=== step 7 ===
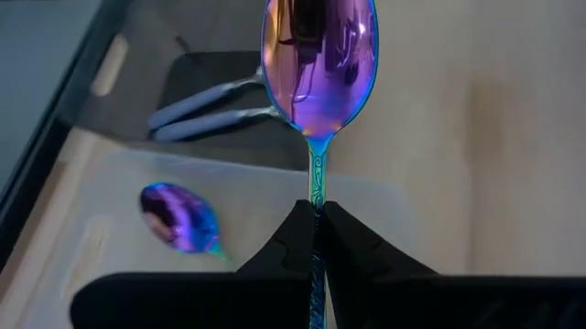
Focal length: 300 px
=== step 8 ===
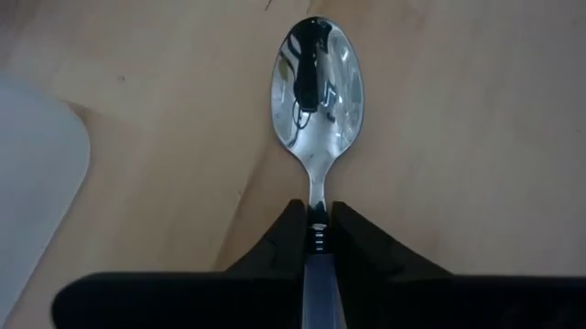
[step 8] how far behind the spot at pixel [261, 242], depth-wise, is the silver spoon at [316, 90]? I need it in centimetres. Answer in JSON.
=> {"answer_cm": 2.6}
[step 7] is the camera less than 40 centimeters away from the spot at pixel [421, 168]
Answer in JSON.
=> {"answer": true}
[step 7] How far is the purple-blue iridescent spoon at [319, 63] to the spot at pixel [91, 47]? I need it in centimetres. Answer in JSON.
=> {"answer_cm": 34.9}
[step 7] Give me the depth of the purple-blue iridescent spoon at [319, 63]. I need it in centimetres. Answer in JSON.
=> {"answer_cm": 9.9}
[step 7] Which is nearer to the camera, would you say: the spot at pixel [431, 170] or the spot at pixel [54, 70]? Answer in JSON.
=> {"answer": "spot at pixel [431, 170]"}
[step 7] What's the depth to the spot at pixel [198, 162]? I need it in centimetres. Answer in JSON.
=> {"answer_cm": 26.6}
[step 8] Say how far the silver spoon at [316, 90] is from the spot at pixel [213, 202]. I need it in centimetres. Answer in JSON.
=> {"answer_cm": 5.4}
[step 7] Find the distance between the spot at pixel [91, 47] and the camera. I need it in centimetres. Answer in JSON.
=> {"answer_cm": 33.2}
